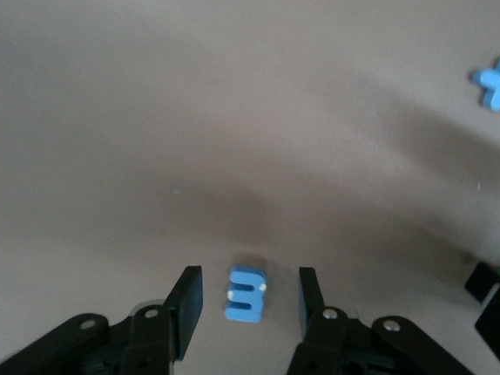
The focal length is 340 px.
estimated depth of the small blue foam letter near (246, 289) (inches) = 8.5
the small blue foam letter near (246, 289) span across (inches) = 0.9
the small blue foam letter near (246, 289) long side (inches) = 1.4
